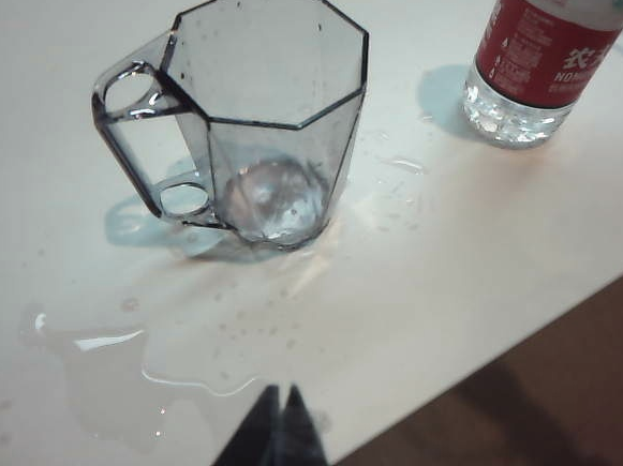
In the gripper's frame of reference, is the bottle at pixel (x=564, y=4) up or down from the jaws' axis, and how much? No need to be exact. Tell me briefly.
Shift 5 cm up.
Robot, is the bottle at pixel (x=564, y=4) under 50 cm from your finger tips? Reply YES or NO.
YES
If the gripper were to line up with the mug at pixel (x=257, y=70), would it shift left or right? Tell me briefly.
It's left for the mug.
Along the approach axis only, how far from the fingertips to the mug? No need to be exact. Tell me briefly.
It's 17 cm.
